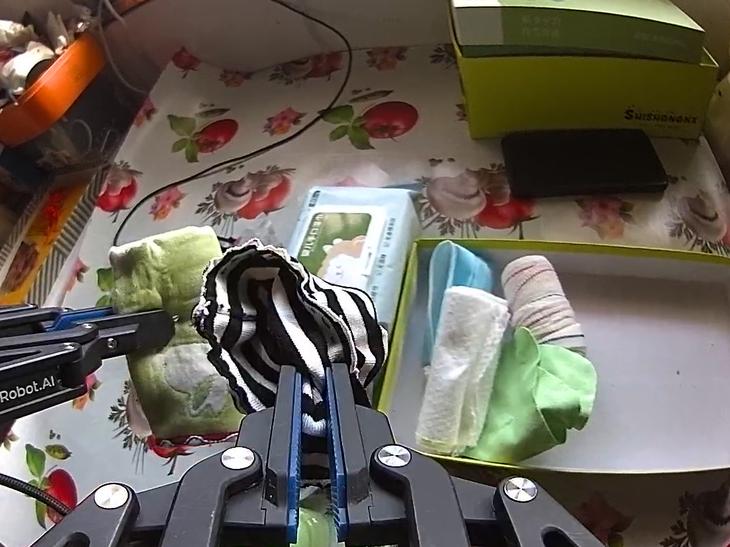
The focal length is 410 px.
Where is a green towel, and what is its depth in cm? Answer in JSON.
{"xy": [184, 399], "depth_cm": 18.6}
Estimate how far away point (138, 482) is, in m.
0.315
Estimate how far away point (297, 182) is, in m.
0.430
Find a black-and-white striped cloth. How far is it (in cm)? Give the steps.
Location: (262, 313)
Opposite edges: (196, 307), (379, 370)
Size in the image = sqrt((379 - 196)**2 + (370 - 307)**2) = 194 px
Actual size ~ 6.5 cm
Depth = focal length * actual size / size in the image = 410 * 6.5 / 194 = 13.7 cm
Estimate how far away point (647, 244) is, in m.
0.248
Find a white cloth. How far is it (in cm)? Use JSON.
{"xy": [472, 325], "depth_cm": 23.5}
